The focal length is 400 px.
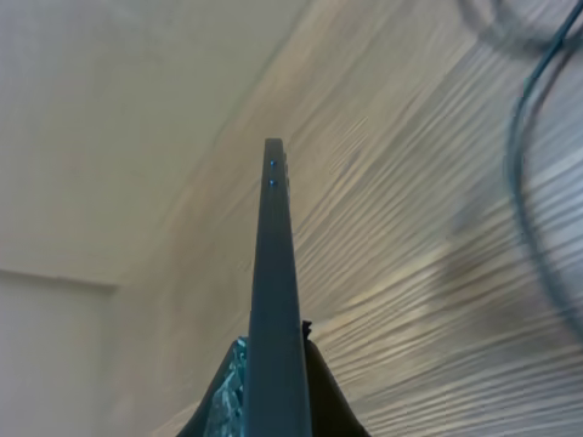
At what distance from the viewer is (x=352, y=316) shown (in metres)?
0.33

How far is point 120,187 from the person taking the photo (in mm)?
694

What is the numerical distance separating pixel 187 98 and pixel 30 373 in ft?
2.30

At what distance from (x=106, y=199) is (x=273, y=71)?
394mm

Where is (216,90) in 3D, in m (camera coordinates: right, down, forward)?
(-0.110, -0.188, 0.575)

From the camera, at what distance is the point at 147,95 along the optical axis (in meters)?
0.56

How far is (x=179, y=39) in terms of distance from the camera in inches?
19.89

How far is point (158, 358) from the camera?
0.67 m

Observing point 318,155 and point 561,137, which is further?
point 318,155

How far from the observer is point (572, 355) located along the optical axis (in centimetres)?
20.1

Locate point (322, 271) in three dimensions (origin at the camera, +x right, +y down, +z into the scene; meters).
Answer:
(0.029, 0.049, 0.370)

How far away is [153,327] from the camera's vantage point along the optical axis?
719 mm

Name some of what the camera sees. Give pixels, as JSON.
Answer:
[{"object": "phone", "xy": [275, 279]}]

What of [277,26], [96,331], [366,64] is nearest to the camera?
[366,64]

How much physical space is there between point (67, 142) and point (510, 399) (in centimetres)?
64.0

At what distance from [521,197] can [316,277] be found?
0.19 meters

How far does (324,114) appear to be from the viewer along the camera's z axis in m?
0.42

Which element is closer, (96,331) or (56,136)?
(56,136)
